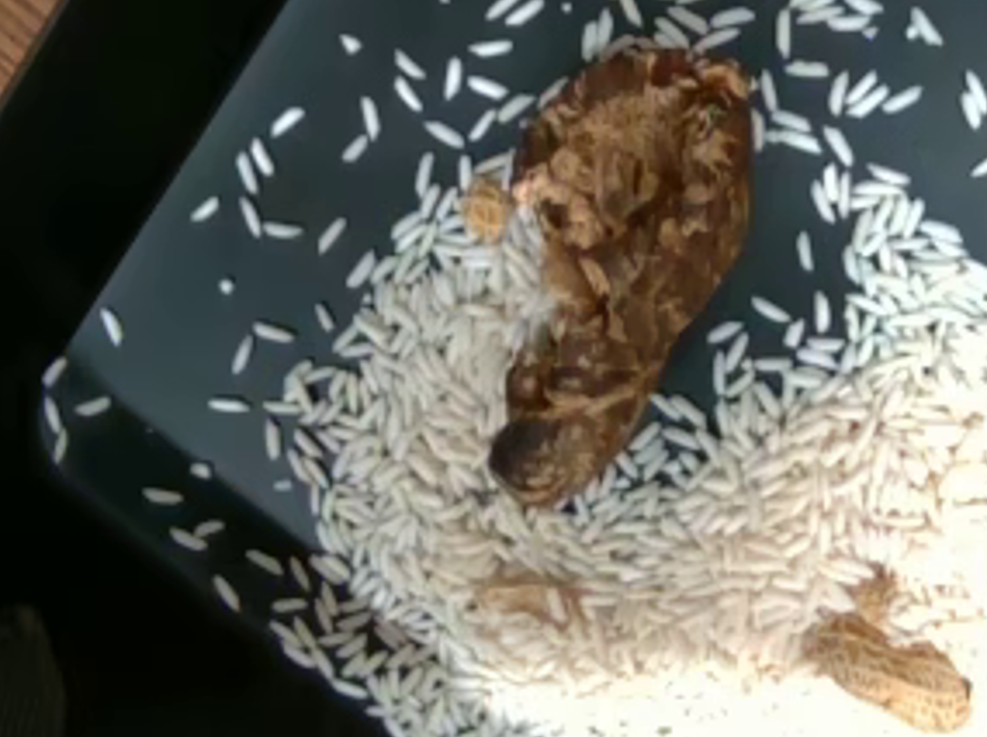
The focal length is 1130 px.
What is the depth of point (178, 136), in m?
0.18
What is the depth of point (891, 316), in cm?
17.4
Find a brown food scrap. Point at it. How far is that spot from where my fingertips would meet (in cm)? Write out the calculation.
Where the fingertips would meet: pixel (586, 671), depth ≈ 9.5 cm
Brown food scrap: pixel (632, 171), depth ≈ 15.6 cm
Ahead = object depth − fingertip depth = 15.6 − 9.5 = 6.1 cm
Right of the fingertips ≈ 0.6 cm
Down from the fingertips ≈ -4.8 cm
Distance = √(ahead² + right² + down²) = √(6.1² + 0.6² + (-4.8)²) = 7.8 cm
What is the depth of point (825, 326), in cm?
17.6
